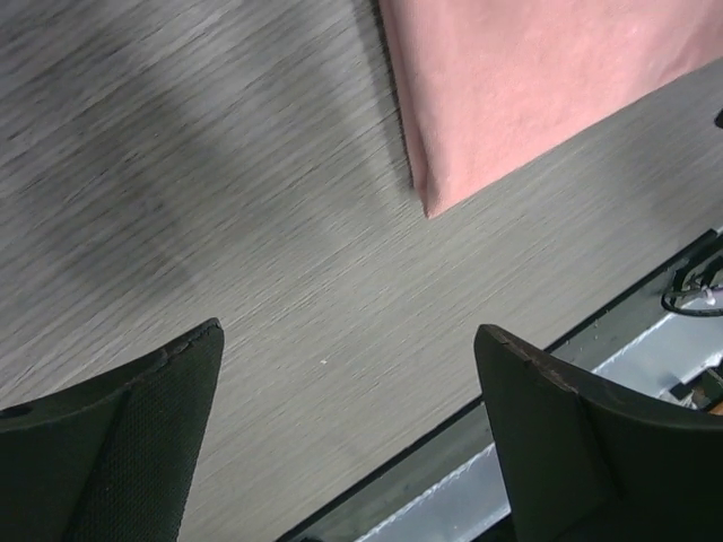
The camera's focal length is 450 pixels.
If I'm looking through this camera, how far away is pixel x=28, y=76 in centimetres? Round it.

10

What's the z-distance of pixel x=52, y=454 from the camera in centimetres? Round it.

6

Is pixel x=287, y=158 located more distant from the camera compared to pixel x=113, y=394?

Yes

what is distance of pixel x=134, y=234 to the camera
In centimetres, please. Round it.

14

What is the distance between pixel x=609, y=474 and pixel x=25, y=438, measured point to point in centimetres? Round it.

9

How much distance separates the camera from pixel x=609, y=474 in centimetres? Round it.

7

